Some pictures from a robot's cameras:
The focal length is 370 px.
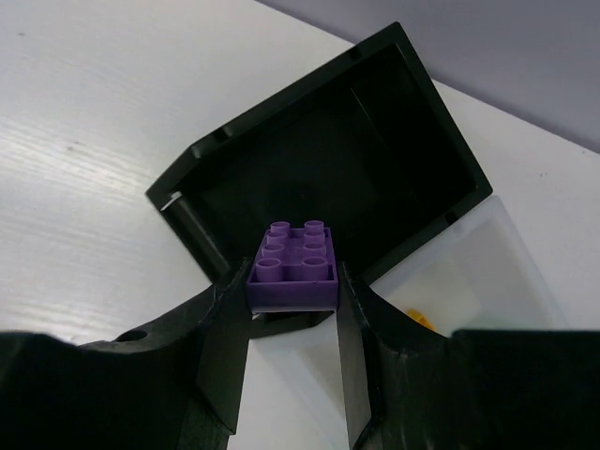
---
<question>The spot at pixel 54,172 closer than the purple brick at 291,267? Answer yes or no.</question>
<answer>No.</answer>
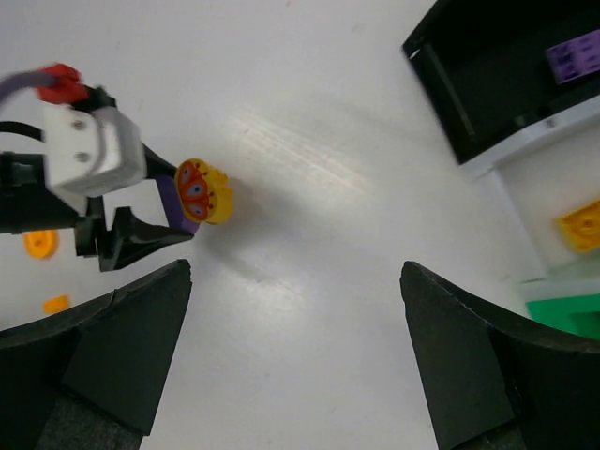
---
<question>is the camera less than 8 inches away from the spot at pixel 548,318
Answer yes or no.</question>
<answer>No.</answer>
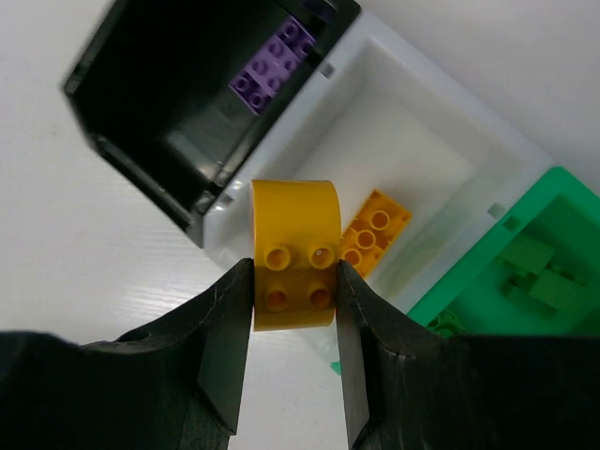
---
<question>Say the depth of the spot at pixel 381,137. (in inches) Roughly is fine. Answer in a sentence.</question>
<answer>The z-distance from the camera to the spot at pixel 381,137 is 10 inches.</answer>
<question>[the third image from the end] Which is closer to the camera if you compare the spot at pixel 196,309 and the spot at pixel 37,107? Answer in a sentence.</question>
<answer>Checking the spot at pixel 196,309 against the spot at pixel 37,107, the one with less depth is the spot at pixel 196,309.</answer>
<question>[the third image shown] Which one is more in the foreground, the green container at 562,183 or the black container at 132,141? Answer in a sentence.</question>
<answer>Depth-wise, of the green container at 562,183 and the black container at 132,141, the nearer is the green container.</answer>
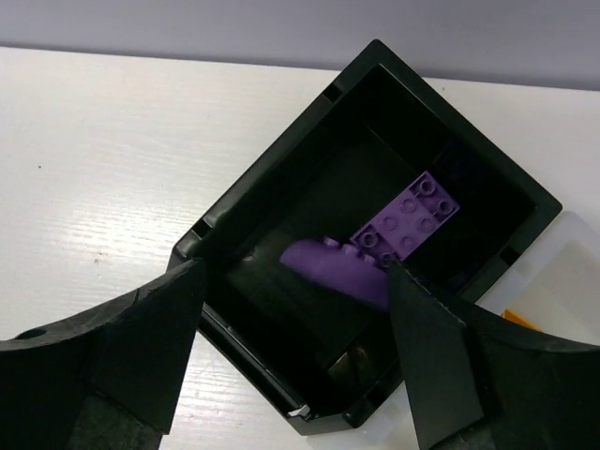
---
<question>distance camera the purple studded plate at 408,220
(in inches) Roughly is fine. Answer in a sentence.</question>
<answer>From the lens, the purple studded plate at 408,220 is about 9 inches away.</answer>
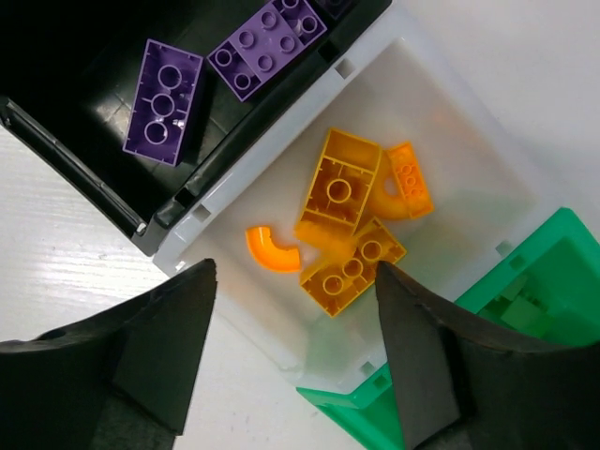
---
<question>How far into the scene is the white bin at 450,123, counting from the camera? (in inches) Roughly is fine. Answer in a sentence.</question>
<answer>By my estimate, the white bin at 450,123 is 7 inches from the camera.</answer>
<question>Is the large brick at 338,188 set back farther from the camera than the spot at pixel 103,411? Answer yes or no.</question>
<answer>Yes.</answer>
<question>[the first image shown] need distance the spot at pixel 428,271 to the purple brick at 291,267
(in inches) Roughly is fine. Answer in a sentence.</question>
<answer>The spot at pixel 428,271 and the purple brick at 291,267 are 8 inches apart.</answer>
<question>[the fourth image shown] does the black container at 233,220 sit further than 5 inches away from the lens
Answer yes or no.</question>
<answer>Yes.</answer>
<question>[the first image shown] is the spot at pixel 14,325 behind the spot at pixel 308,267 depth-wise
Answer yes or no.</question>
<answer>Yes.</answer>
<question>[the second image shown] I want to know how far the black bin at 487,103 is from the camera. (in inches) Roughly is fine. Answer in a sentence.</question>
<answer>The estimated depth of the black bin at 487,103 from the camera is 13 inches.</answer>
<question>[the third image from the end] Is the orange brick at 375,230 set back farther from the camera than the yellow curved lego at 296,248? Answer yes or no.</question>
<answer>Yes.</answer>
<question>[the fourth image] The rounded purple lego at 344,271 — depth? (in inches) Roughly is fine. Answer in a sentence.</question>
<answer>From where the picture was taken, the rounded purple lego at 344,271 is about 8 inches away.</answer>
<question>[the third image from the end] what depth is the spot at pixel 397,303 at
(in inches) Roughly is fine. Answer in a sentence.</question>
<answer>The spot at pixel 397,303 is at a depth of 8 inches.</answer>
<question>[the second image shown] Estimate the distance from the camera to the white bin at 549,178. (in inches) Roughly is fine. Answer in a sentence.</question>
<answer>Looking through the camera, the white bin at 549,178 is about 12 inches away.</answer>
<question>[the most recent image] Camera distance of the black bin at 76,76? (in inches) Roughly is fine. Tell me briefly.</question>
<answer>The black bin at 76,76 sits 8 inches from the camera.</answer>
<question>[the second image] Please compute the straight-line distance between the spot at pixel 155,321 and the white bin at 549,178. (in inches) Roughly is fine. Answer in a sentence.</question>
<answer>The direct distance between the spot at pixel 155,321 and the white bin at 549,178 works out to 13 inches.</answer>
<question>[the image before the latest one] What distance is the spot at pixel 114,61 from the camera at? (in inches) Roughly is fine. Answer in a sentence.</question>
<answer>Relative to the camera, the spot at pixel 114,61 sits at a depth of 10 inches.</answer>
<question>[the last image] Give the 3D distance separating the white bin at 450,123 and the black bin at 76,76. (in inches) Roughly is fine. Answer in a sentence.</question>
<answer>Between the white bin at 450,123 and the black bin at 76,76, the distance is 8 inches.</answer>
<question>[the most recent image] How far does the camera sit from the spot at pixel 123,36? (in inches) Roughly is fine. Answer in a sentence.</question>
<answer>The distance from the camera to the spot at pixel 123,36 is 9 inches.</answer>
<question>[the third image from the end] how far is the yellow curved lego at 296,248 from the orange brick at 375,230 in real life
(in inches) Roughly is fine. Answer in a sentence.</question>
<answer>Between the orange brick at 375,230 and the yellow curved lego at 296,248, the distance is 5 inches.</answer>
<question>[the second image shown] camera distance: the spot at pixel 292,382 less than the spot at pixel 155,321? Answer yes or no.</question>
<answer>No.</answer>
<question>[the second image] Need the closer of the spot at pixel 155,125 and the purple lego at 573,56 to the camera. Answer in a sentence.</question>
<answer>Weighing the spot at pixel 155,125 against the purple lego at 573,56 for camera distance, the nearer is the purple lego at 573,56.</answer>
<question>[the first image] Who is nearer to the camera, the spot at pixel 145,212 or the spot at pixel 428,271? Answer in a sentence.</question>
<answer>Of the spot at pixel 145,212 and the spot at pixel 428,271, the one in front from the camera's view is the spot at pixel 145,212.</answer>
